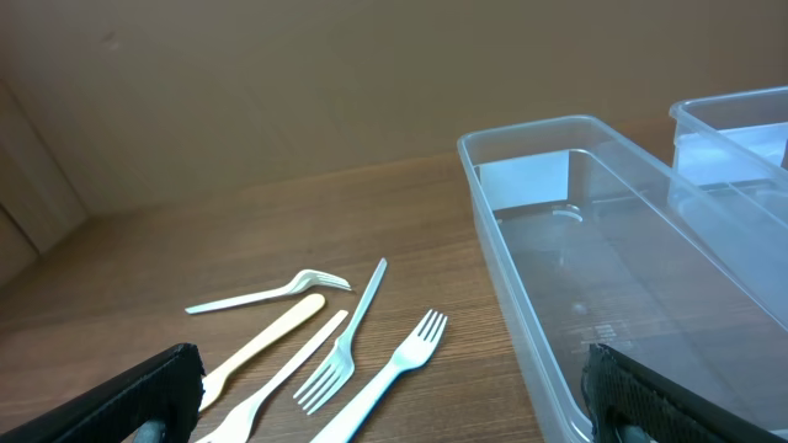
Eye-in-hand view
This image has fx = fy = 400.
Horizontally, the white handle at pixel <302, 311> is offset from the gripper to the left.
The fingertips would draw even with the white handle at pixel <302, 311> after a forward move of 21.9 centimetres.
